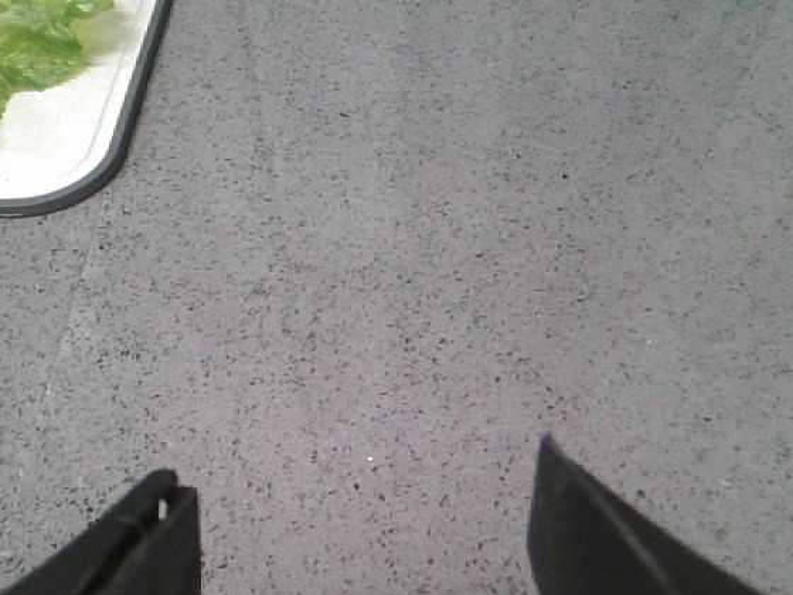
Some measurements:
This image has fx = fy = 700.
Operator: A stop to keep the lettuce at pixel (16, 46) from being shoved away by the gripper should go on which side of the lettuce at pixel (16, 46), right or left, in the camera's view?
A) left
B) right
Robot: A
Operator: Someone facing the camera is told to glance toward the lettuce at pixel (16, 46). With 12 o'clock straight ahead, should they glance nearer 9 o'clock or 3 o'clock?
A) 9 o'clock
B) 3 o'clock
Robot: B
